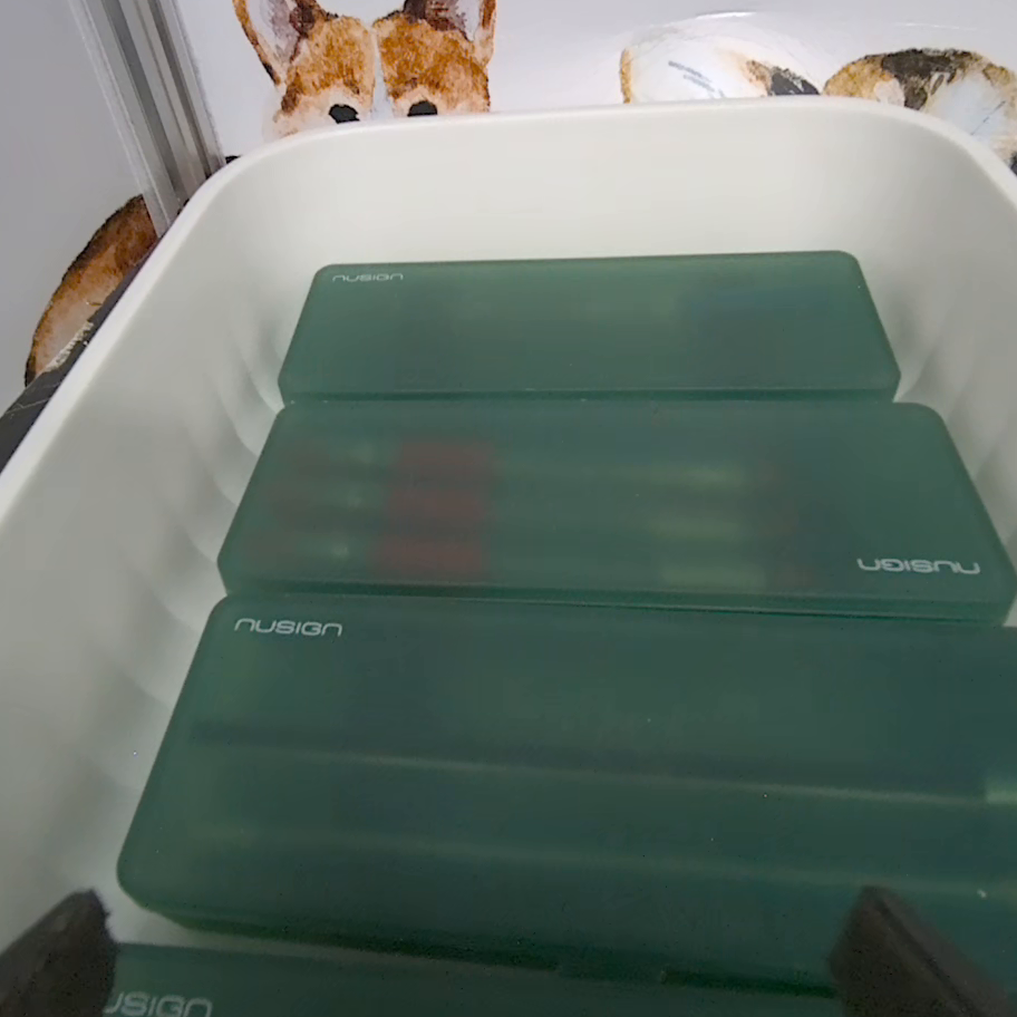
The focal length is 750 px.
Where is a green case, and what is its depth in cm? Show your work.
Location: (698, 504)
Endpoints: (248, 484), (986, 513)
Apparent span = sqrt((986 - 248)^2 + (513 - 484)^2) = 739 px
Actual span ≈ 19.3 cm
Depth = focal length * actual span / apparent span = 750 * 19.3 / 739 = 19.6 cm
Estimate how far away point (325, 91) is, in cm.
42.7
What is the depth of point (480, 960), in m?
0.139
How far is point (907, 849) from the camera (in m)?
0.142
